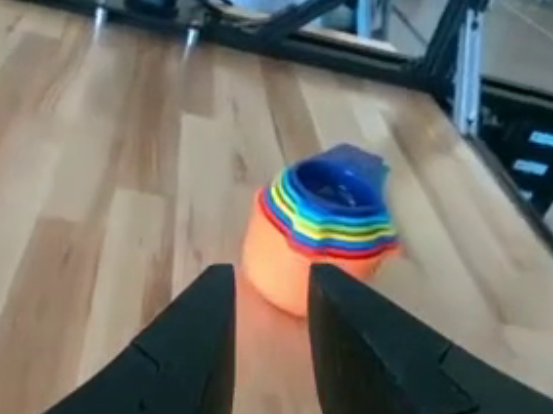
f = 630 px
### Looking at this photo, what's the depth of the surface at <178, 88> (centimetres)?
It's 61.1 cm away.

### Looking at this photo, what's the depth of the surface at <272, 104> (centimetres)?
It's 64.3 cm away.

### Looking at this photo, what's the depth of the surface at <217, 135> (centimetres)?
It's 55.0 cm away.

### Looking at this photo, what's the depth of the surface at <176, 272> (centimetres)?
It's 38.3 cm away.

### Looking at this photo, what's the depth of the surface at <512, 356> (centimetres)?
It's 41.5 cm away.

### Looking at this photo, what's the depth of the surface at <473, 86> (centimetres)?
It's 74.8 cm away.

